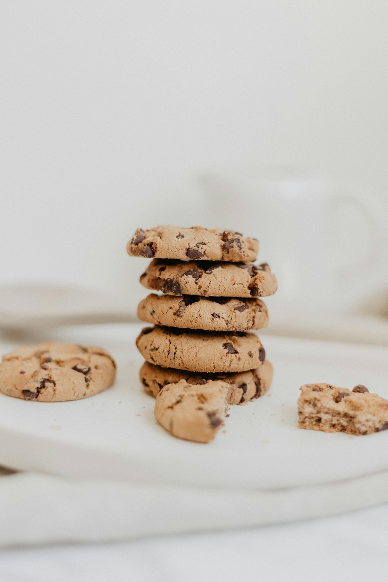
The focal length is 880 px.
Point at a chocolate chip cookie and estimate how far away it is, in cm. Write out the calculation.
Location: (210, 279)
Edges: (141, 275), (276, 281)
Apparent span = sqrt((276 - 141)^2 + (281 - 275)^2) = 135 px
True span ≈ 6.2 cm
Depth = focal length * true span / apparent span = 880 * 6.2 / 135 = 40.4 cm
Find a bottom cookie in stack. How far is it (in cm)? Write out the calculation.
Location: (236, 380)
Edges: (139, 376), (270, 384)
Apparent span = sqrt((270 - 139)^2 + (384 - 376)^2) = 131 px
True span ≈ 6.1 cm
Depth = focal length * true span / apparent span = 880 * 6.1 / 131 = 41.0 cm
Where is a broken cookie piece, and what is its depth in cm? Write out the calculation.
Location: (193, 409)
Edges: (155, 413), (228, 405)
Apparent span = sqrt((228 - 155)^2 + (413 - 405)^2) = 73 px
True span ≈ 3.1 cm
Depth = focal length * true span / apparent span = 880 * 3.1 / 73 = 37.4 cm
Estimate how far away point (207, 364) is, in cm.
39.8
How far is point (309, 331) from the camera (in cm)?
50.5
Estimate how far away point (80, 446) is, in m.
0.36
